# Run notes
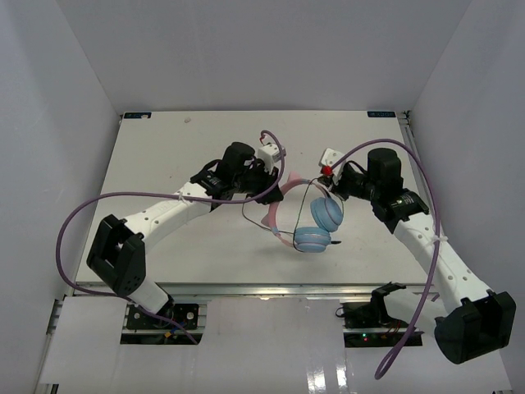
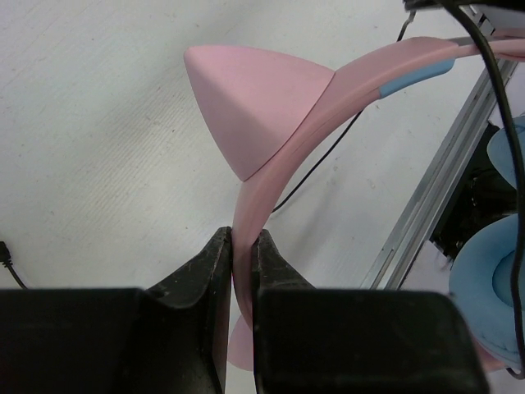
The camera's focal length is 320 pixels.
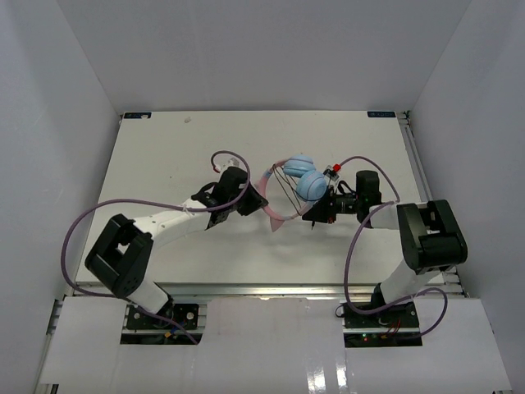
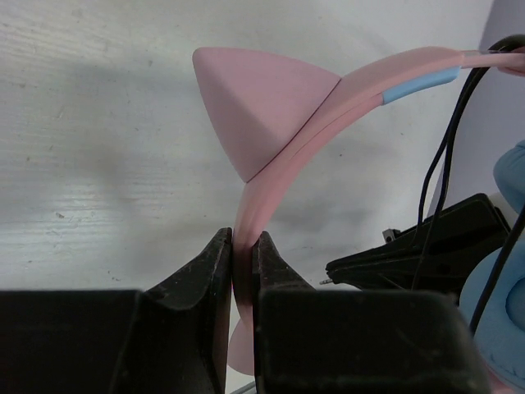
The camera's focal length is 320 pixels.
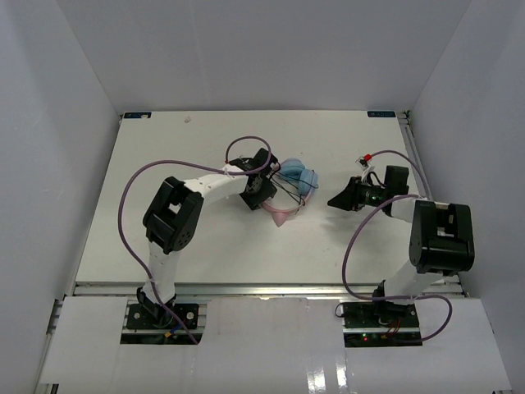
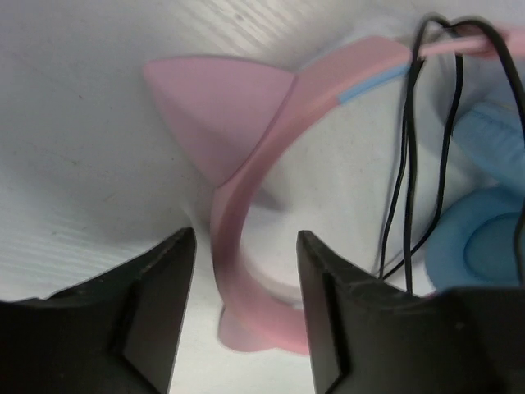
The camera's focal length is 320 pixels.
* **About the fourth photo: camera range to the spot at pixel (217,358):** 74 mm.
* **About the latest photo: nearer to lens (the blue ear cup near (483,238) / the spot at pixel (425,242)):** The blue ear cup near (483,238).
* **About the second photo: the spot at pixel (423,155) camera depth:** 412 mm.
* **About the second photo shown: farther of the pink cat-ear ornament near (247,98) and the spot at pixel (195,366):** The pink cat-ear ornament near (247,98).
